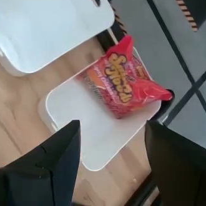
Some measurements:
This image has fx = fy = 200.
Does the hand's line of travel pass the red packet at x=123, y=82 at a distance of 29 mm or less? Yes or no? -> no
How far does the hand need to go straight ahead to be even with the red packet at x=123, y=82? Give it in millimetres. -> The red packet at x=123, y=82 is 229 mm ahead.
